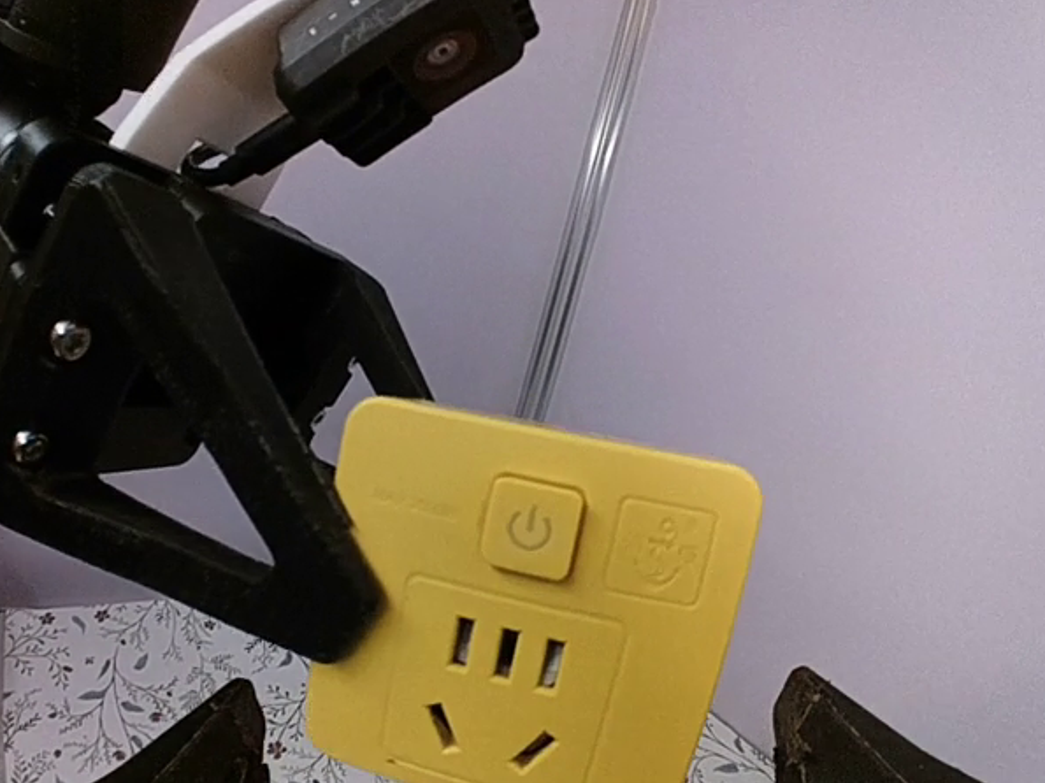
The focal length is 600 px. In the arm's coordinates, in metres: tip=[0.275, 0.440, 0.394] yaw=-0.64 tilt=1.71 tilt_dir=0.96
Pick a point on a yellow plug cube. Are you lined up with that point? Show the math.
Yellow plug cube: at (562, 569)
Spot straight below the gripper: (519, 716)
Gap right in the picture ≈ -0.004 m
Gap up in the picture ≈ -0.010 m (as if seen from straight overhead; perspective puts the point's pixel above the landing spot)
Picture right, in the arm's axes = (cos(yaw), sin(yaw)) = (cos(-0.64), sin(-0.64)) = (0.802, -0.597)
Picture up, in the arm's axes = (-sin(yaw), cos(yaw)) = (0.597, 0.802)
Move = gap right × picture right + gap up × picture up = -0.004 × (0.802, -0.597) + (-0.010) × (0.597, 0.802) = (-0.009, -0.006) m
New position = tip + move = (0.275, 0.440) + (-0.009, -0.006) = (0.266, 0.434) m
Length of the move = √((-0.009)² + (-0.006)²) = 0.011 m
Lined up (within 0.02 m)? 0.011 < 0.02, so yes
